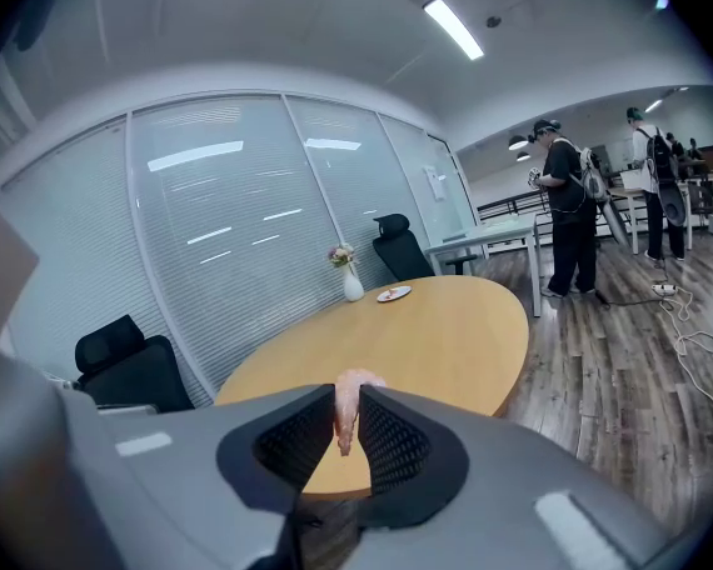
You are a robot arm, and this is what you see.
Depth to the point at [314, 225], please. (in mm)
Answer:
The distance between the lens and the point at [314, 225] is 1173 mm.
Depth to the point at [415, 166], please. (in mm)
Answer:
The distance between the lens and the point at [415, 166] is 1988 mm.
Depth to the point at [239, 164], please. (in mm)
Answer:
The distance between the lens and the point at [239, 164] is 907 mm.
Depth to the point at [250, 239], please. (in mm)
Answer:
The distance between the lens and the point at [250, 239] is 936 mm.
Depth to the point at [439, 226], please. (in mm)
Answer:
The distance between the lens and the point at [439, 226] is 2111 mm.
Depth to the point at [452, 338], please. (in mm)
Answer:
The distance between the lens and the point at [452, 338] is 384 mm.
